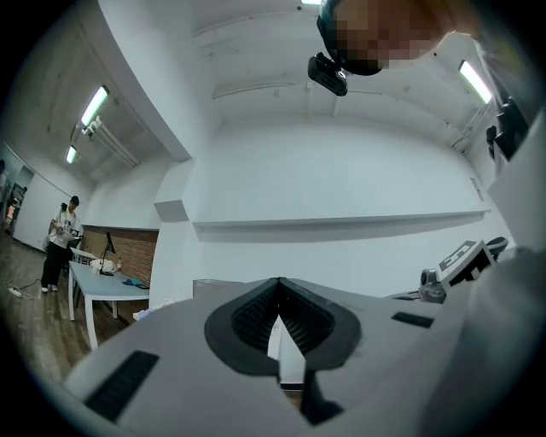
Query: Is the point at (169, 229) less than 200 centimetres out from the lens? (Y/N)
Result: Y
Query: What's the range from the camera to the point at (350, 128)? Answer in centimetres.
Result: Approx. 130.4 centimetres
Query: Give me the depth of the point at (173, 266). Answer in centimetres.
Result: Approx. 87.2 centimetres
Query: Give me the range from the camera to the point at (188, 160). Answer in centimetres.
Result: Approx. 114.6 centimetres
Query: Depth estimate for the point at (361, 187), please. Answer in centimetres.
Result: Approx. 98.1 centimetres
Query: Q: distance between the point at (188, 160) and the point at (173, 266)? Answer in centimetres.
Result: Approx. 104.8 centimetres
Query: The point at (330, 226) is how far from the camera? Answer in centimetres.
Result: Approx. 107.0 centimetres
